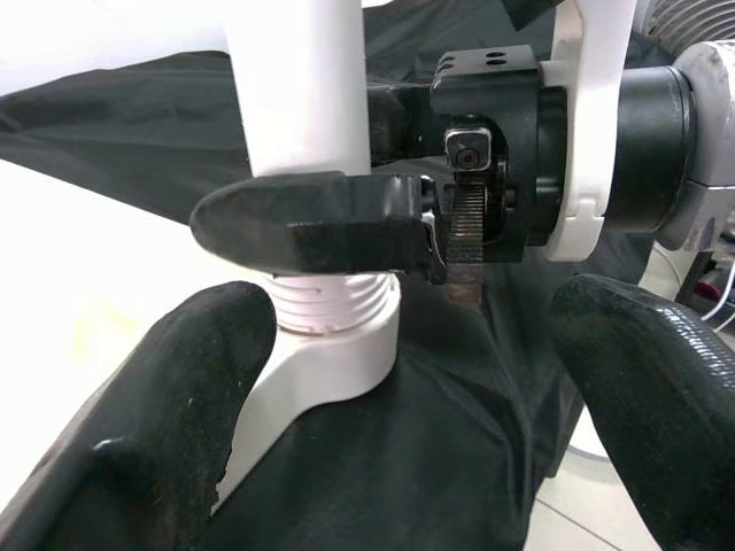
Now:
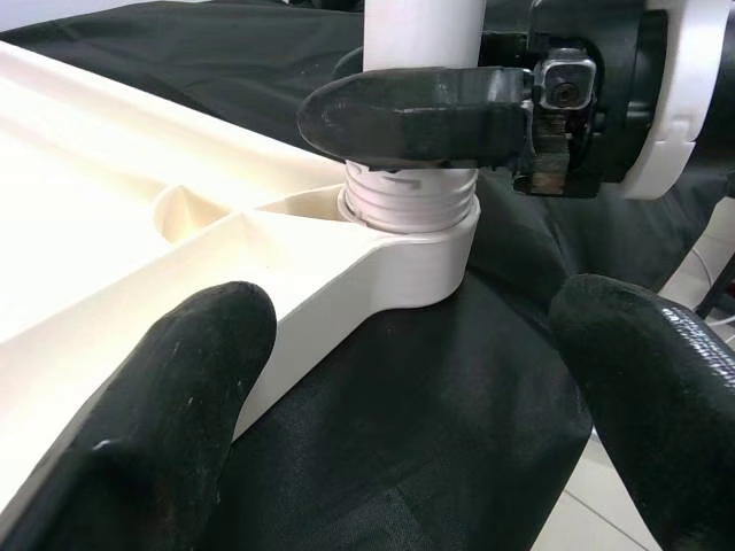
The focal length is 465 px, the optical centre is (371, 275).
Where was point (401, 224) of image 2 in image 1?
[318, 325]
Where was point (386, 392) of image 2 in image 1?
[316, 500]
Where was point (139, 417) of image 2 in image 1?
on the gripper
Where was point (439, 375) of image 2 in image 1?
[369, 475]
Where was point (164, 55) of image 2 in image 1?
[105, 138]
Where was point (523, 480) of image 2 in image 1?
out of view
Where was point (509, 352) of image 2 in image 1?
[439, 441]
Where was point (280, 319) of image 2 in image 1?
hidden
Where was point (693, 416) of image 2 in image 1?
on the gripper
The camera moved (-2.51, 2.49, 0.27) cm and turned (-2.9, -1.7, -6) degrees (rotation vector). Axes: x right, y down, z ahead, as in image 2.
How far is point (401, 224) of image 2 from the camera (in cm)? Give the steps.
In image 1: (318, 325)
Lens distortion: small
Corrected for the turn = (318, 325) rotated by (2.9, 1.7, 6) degrees = (328, 296)
Parallax in x = 328 - 401 = -73 px
Pixels from centre = 328 - 371 = -43 px
Depth = (focal length * move right - pixels from centre * move ahead) / parallax = (465 * (-2.51) - (-43) * 0.27) / (-73) = (-1167.15 - (-11.61)) / (-73) = -1155.54 / (-73) = 15.8 cm
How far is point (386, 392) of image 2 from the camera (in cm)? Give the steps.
In image 1: (316, 500)
Lens distortion: small
Corrected for the turn = (316, 500) rotated by (2.9, 1.7, 6) degrees = (310, 465)
Parallax in x = 310 - 386 = -76 px
Pixels from centre = 310 - 371 = -61 px
Depth = (focal length * move right - pixels from centre * move ahead) / parallax = (465 * (-2.51) - (-61) * 0.27) / (-76) = (-1167.15 - (-16.47)) / (-76) = -1150.68 / (-76) = 15.1 cm
